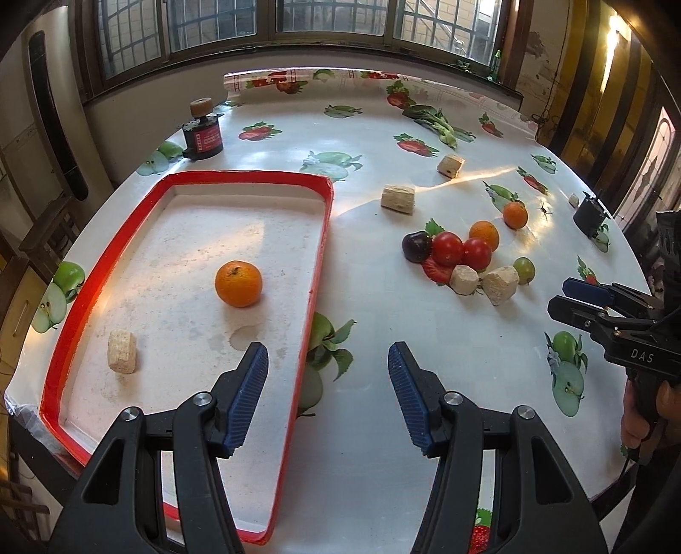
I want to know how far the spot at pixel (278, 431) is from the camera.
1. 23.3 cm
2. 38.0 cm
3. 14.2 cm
3. 14.2 cm

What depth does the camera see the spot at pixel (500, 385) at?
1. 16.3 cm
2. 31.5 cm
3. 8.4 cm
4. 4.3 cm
1. 16.3 cm

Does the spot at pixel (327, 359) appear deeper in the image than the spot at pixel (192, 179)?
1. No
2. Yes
1. No

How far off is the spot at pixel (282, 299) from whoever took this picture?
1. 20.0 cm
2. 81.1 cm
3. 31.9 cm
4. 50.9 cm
1. 20.0 cm

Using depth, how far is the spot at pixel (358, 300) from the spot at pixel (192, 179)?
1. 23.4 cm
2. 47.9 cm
1. 23.4 cm

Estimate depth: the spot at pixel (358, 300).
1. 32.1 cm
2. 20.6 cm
2. 20.6 cm

